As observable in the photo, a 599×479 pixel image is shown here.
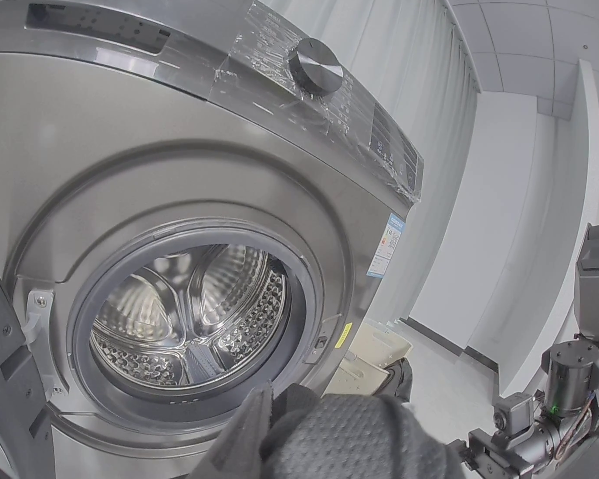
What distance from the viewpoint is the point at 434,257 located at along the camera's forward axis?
2176 mm

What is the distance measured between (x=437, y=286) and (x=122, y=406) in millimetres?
2550

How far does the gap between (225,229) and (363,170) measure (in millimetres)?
193

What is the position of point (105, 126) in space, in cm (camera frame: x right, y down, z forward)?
(-13.7, -8.8, 12.3)

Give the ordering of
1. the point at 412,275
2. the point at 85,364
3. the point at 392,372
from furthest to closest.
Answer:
the point at 412,275 > the point at 392,372 > the point at 85,364

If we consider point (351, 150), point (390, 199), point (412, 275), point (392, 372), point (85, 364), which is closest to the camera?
point (85, 364)

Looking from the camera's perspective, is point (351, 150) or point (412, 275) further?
point (412, 275)

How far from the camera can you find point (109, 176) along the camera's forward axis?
13.8 cm

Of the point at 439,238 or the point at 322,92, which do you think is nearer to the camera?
the point at 322,92

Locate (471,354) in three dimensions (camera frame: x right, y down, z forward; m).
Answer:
(1.797, 1.103, 1.834)

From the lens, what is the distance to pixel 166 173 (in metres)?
0.17

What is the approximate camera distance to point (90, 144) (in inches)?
4.72

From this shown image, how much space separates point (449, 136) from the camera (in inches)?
66.10

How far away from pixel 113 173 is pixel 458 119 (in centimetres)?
248.5

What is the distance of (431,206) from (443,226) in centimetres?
44.8

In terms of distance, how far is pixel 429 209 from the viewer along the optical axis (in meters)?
1.79

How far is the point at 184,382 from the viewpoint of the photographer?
0.33 m

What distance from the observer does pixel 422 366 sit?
1.43 meters

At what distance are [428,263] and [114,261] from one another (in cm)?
243.9

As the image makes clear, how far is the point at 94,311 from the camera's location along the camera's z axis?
0.485ft

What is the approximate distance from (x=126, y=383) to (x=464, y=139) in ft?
9.12

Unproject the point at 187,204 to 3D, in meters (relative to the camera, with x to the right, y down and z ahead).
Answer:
(-0.099, -0.034, 0.188)

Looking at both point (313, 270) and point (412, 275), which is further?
point (412, 275)
